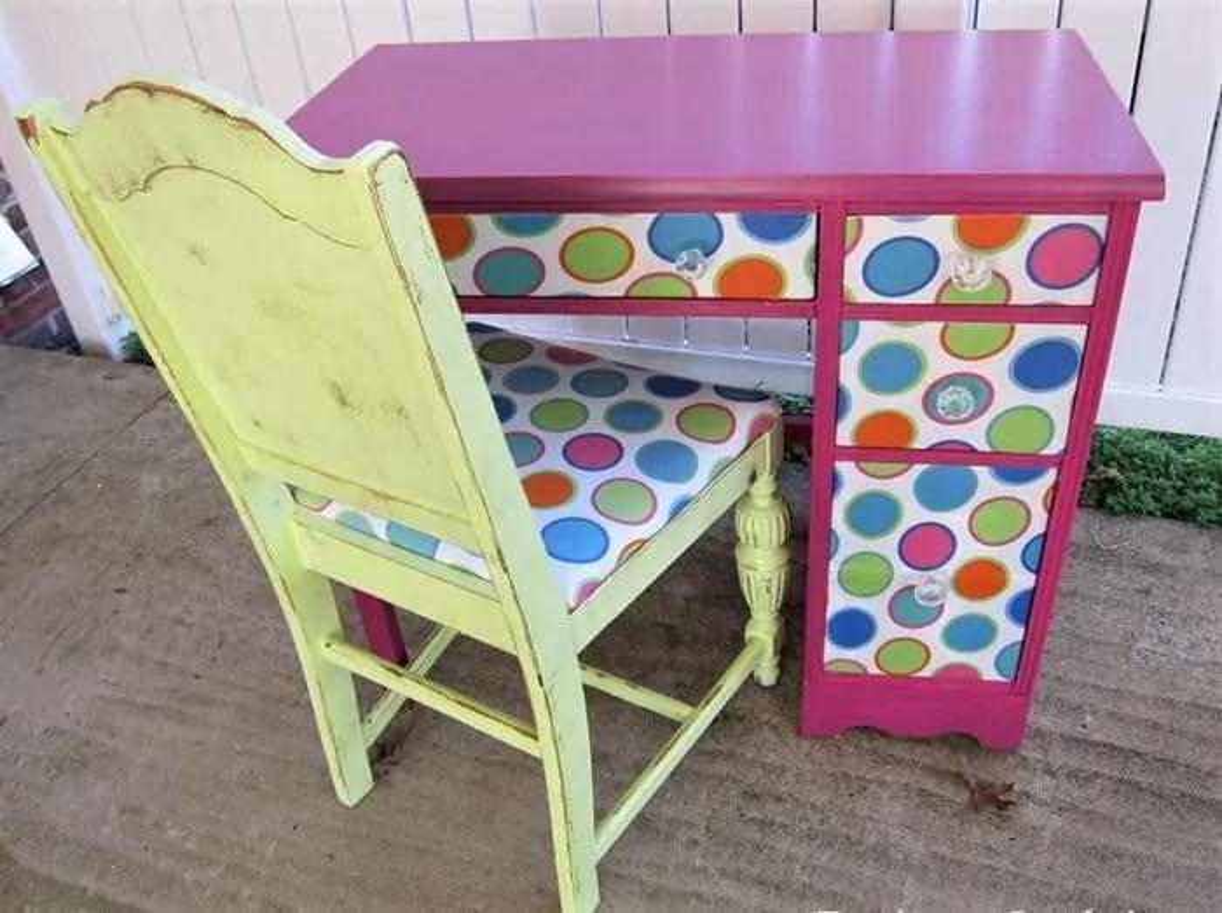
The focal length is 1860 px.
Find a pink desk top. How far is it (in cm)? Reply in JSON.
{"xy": [746, 116], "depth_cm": 205.2}
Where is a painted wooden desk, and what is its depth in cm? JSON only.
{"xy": [845, 241], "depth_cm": 192.7}
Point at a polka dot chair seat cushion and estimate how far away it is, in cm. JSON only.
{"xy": [592, 453], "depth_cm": 207.7}
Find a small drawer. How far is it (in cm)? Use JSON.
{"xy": [631, 255], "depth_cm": 199.1}
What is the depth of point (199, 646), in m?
2.64
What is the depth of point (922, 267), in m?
1.93
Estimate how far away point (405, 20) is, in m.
2.75
